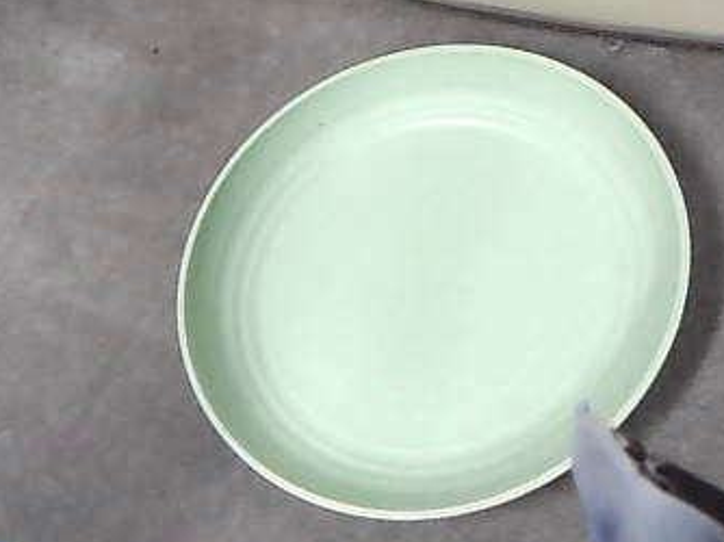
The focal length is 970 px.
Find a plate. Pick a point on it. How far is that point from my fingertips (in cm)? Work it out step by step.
Where the fingertips would meet: pixel (248, 450), depth ~ 13.4 cm
Plate: pixel (436, 280), depth ~ 38.7 cm
Ahead = object depth - fingertip depth = 38.7 - 13.4 = 25.3 cm
Right of the fingertips ~ 7.4 cm
Down from the fingertips ~ -1.8 cm
Distance = sqrt(ahead**2 + right**2 + down**2) = sqrt(25.3**2 + 7.4**2 + (-1.8)**2) = 26.4 cm
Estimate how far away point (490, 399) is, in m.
0.36
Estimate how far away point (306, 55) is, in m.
0.47
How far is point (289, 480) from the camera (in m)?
0.36
